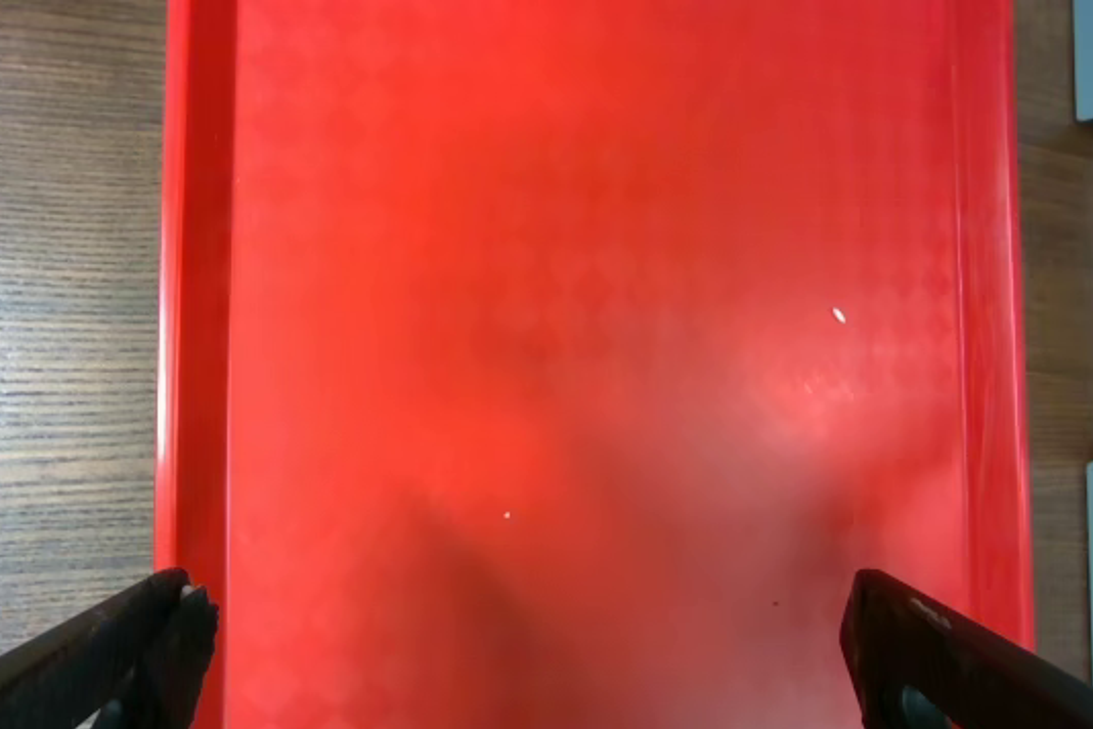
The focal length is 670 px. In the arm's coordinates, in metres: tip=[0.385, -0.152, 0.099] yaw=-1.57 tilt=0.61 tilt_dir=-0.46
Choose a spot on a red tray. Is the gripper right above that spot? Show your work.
Red tray: at (592, 388)
Spot straight below the gripper: (416, 512)
Gap right in the image: about 0.055 m
Gap up in the image: about 0.039 m
Image right, in the arm's axes = (cos(yaw), sin(yaw)) = (cos(-1.57), sin(-1.57)) = (0.001, -1.000)
Image up, in the arm's axes = (-sin(yaw), cos(yaw)) = (1.000, 0.001)
Move = gap right * image right + gap up * image up = 0.055 * (0.001, -1.000) + 0.039 * (1.000, 0.001) = (0.039, -0.055) m
New position = tip + move = (0.385, -0.152) + (0.039, -0.055) = (0.424, -0.207) m
Distance to move = sqrt(0.039^2 + (-0.055)^2) = 0.067 m
Lined up (within 0.02 m)? 0.067 >= 0.02, so no
